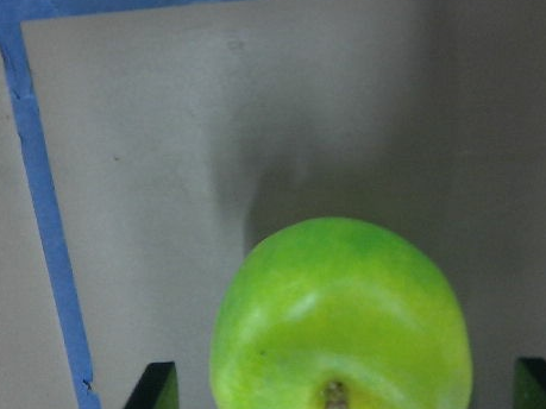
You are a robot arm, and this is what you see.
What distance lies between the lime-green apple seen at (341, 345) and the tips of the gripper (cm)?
around 1.2 cm
